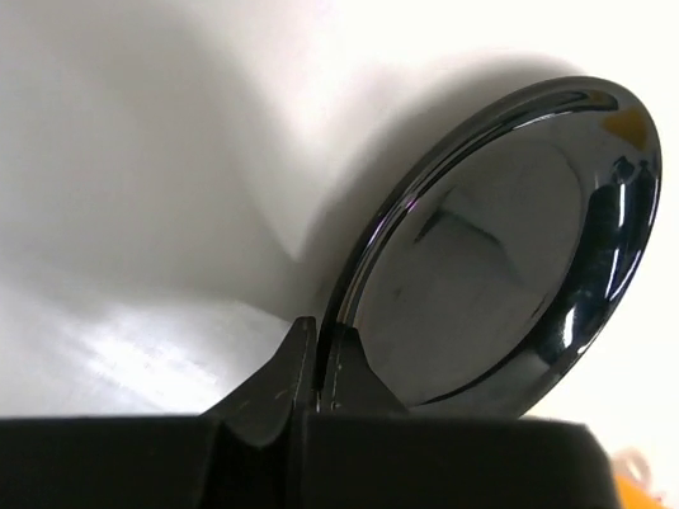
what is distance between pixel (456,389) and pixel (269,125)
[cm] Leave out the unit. 13.6
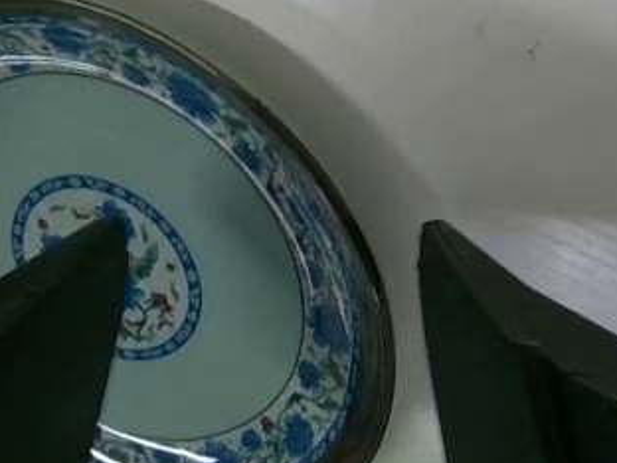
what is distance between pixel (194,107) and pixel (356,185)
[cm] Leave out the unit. 3.7
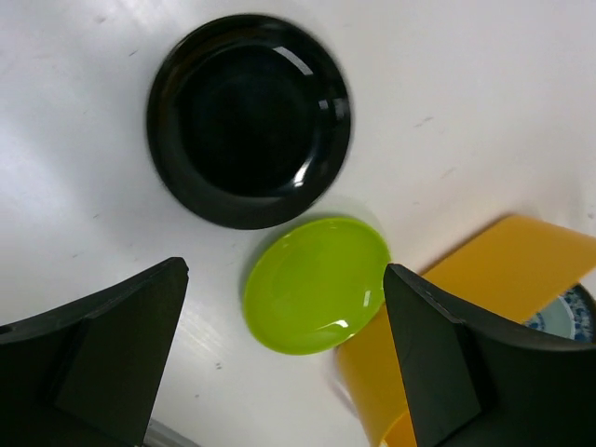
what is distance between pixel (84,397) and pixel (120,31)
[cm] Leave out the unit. 21.9
